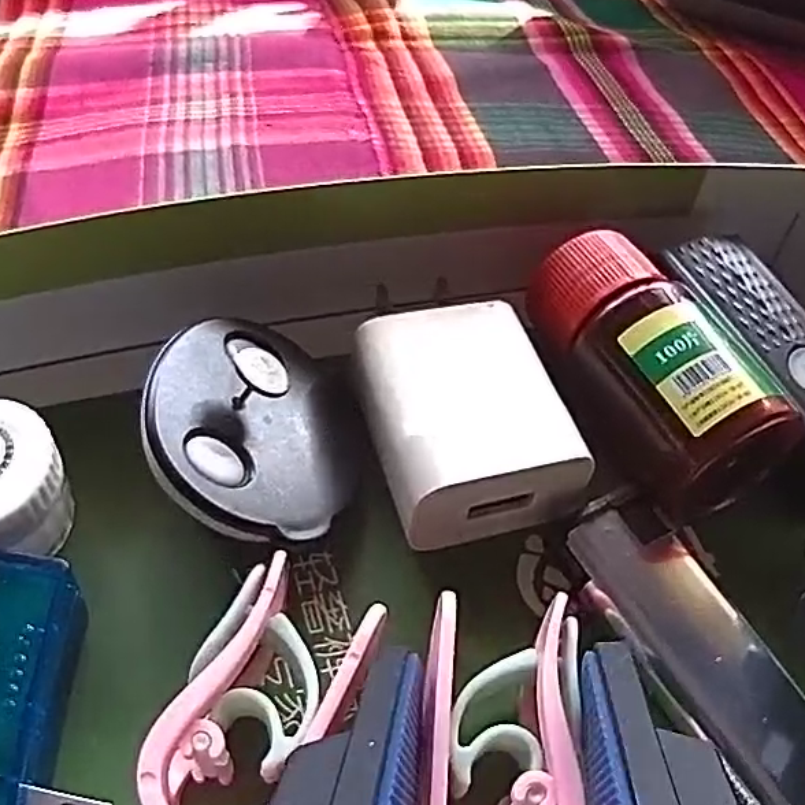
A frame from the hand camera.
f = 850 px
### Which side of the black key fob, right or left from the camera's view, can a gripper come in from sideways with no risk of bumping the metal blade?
left

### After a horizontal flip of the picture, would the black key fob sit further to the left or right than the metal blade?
right

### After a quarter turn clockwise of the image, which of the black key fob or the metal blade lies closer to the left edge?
the metal blade

